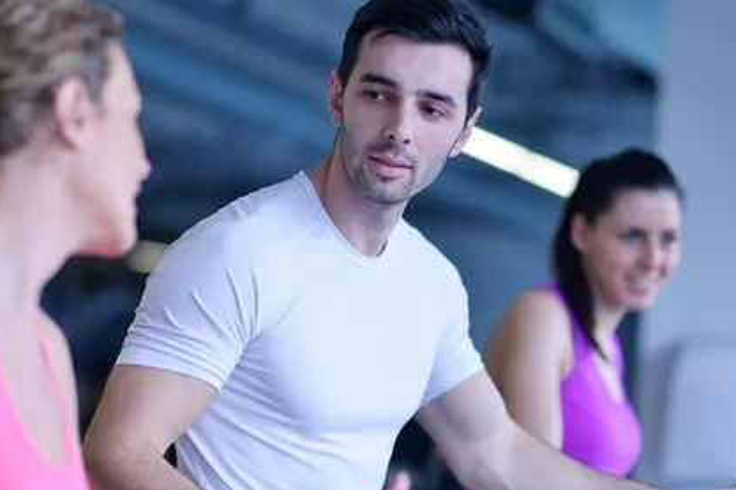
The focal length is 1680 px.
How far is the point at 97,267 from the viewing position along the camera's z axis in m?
11.5

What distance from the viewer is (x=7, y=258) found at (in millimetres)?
1468

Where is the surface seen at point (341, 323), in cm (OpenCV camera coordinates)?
(-4, 11, 237)

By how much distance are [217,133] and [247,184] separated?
502mm

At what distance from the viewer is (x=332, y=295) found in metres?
2.37

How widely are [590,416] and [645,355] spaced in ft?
8.52

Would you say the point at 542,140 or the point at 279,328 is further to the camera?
the point at 542,140

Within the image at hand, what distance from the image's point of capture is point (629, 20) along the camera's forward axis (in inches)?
347

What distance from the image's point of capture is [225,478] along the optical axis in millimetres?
2329

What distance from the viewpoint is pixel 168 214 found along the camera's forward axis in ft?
37.4

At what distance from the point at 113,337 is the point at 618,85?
386cm

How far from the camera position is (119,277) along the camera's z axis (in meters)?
11.5

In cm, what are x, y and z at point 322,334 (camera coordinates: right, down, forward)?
(-6, 12, 234)

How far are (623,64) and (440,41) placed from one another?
7377 millimetres

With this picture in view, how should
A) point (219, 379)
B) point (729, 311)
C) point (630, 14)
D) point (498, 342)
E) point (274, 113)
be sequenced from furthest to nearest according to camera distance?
point (274, 113), point (630, 14), point (729, 311), point (498, 342), point (219, 379)

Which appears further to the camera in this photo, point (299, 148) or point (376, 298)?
point (299, 148)

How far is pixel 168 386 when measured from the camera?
2.18 meters

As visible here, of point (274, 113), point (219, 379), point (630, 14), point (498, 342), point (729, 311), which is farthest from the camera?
point (274, 113)

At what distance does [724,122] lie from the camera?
5729mm

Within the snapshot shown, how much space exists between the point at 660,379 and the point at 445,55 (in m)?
3.56

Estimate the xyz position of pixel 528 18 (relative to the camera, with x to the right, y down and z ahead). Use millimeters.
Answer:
(837, -1183, 8801)

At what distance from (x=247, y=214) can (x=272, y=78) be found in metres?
7.89

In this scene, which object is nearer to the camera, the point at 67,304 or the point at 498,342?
the point at 498,342
